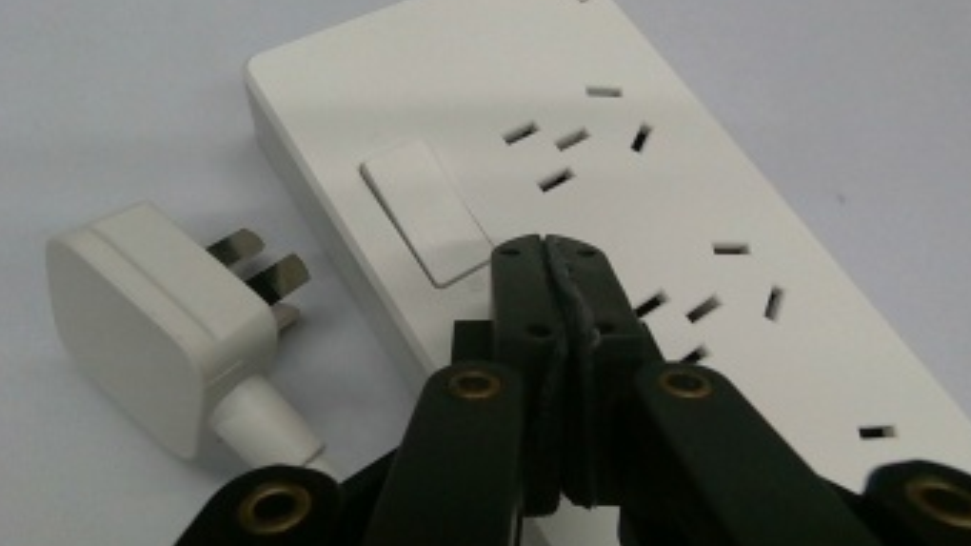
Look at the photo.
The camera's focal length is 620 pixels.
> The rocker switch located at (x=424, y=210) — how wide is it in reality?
Maybe 13 millimeters.
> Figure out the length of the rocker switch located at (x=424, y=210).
Estimated 29 millimeters.
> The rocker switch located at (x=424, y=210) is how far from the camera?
About 117 millimeters.
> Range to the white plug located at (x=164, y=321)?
Around 91 millimeters.
